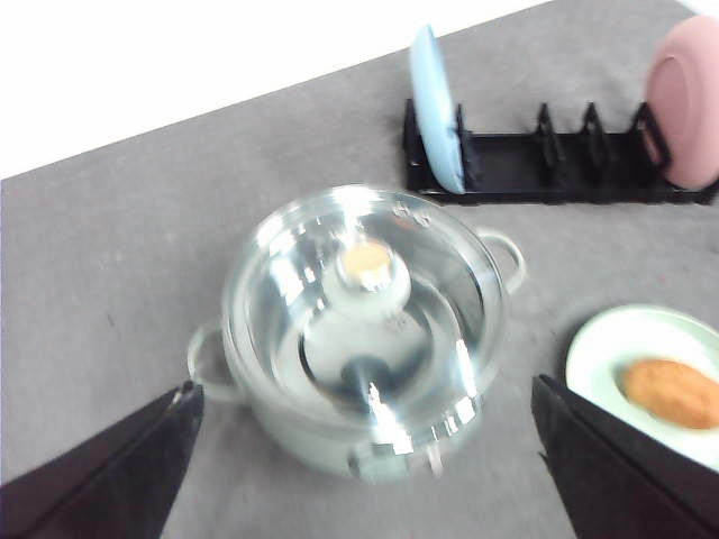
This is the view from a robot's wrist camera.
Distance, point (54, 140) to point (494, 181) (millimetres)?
approximately 605 millimetres
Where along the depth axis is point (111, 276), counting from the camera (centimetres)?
approximately 61.9 centimetres
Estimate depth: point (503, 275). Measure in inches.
approximately 18.1 inches
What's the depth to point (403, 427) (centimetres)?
approximately 37.4 centimetres
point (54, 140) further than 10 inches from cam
yep
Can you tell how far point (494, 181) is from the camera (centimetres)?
approximately 69.7 centimetres
